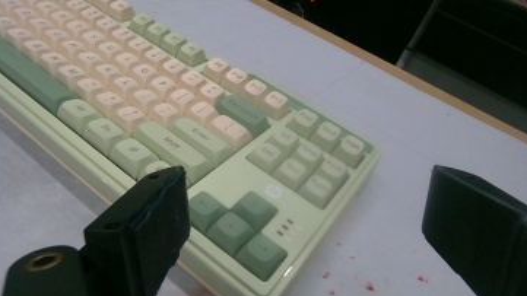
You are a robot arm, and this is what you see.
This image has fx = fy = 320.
**If you had to point to where the keyboard at (135, 105) is, would you point left or right of centre?**
Left.

**Would panning the wrist camera slightly left bring the keyboard at (135, 105) nearer the image centre?**
Yes.

